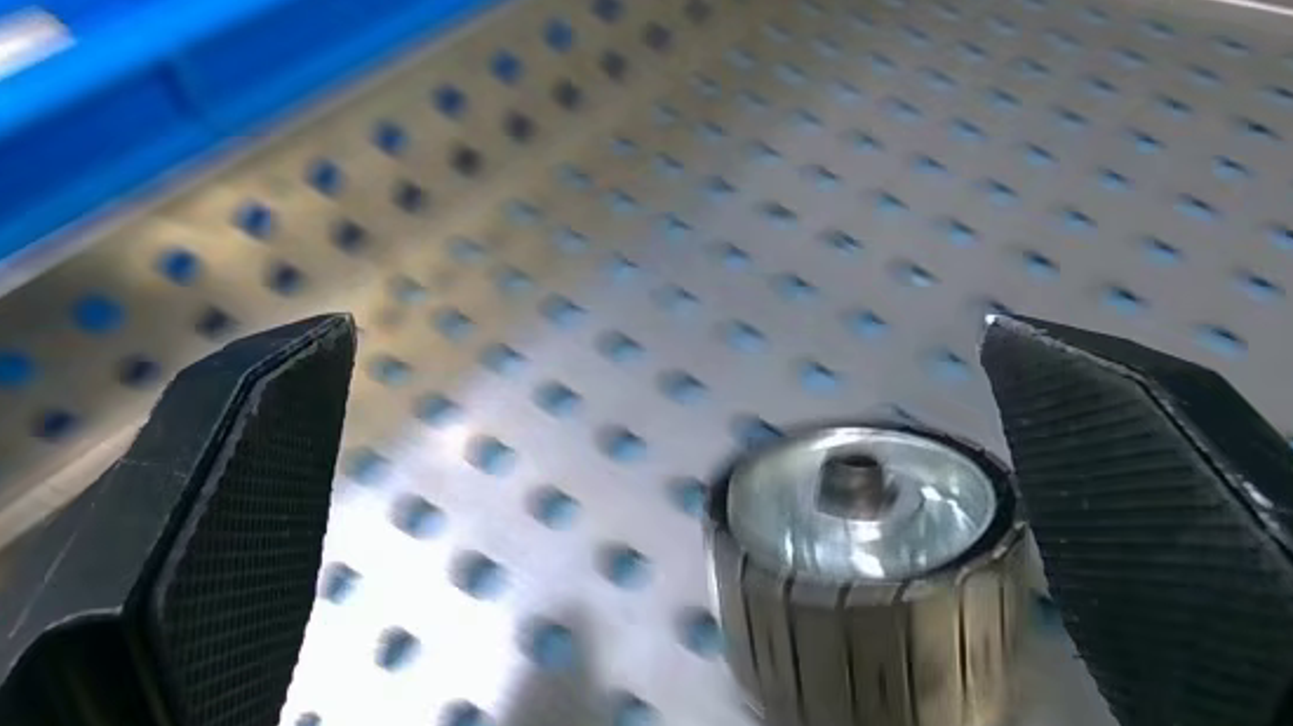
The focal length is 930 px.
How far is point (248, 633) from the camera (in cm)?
6.9
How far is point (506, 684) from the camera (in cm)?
12.5
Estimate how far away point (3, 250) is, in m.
0.146
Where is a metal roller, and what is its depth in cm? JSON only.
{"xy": [866, 543], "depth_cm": 11.0}
